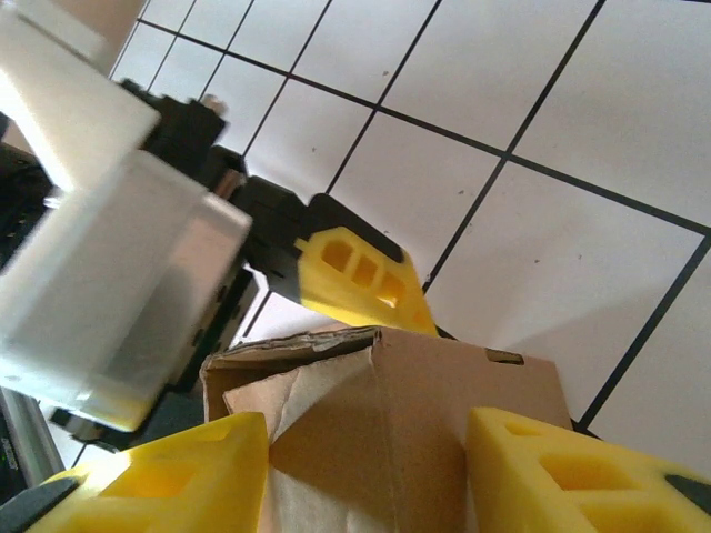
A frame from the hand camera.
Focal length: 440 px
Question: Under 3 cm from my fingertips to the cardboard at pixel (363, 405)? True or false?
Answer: True.

